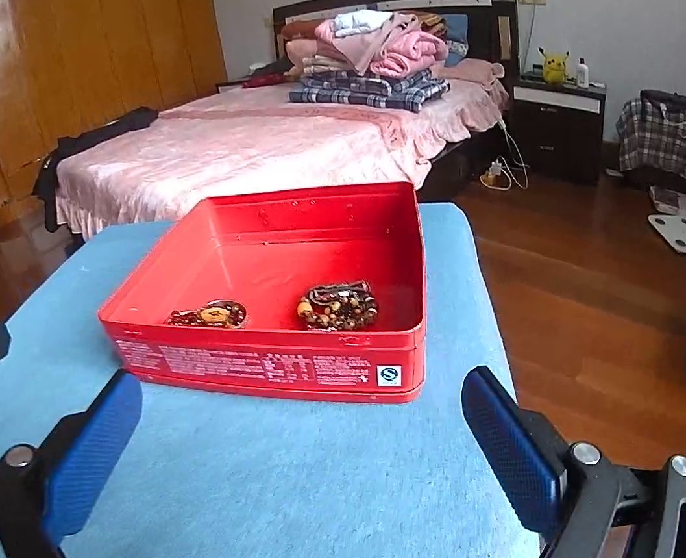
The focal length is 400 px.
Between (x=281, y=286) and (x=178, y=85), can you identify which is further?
(x=178, y=85)

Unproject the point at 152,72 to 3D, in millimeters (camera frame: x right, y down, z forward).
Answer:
(-1653, -1822, 2888)

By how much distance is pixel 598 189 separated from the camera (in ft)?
5.499

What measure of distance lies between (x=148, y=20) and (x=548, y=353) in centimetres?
372.0

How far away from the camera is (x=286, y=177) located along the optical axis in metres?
0.929

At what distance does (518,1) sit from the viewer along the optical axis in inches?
66.88

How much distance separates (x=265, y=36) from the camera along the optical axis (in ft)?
9.671

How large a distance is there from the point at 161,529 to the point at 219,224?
355mm

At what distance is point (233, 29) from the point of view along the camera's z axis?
3.118 meters

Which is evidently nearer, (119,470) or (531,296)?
(119,470)

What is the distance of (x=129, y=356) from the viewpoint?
0.928 ft

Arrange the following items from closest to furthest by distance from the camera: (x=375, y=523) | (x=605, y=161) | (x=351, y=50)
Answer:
(x=375, y=523)
(x=351, y=50)
(x=605, y=161)

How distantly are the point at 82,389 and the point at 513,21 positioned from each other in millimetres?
2433

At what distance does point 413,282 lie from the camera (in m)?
0.366

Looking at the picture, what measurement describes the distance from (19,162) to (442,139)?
9.837 ft

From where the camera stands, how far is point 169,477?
8.89 inches

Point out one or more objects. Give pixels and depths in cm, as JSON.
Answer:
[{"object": "round pendant", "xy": [208, 316], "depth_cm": 33.6}, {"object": "blue table", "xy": [276, 497], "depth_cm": 21.5}, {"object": "red tin", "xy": [302, 334], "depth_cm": 24.0}]

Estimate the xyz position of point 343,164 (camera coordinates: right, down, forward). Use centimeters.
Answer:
(0.5, -31.6, 107.3)
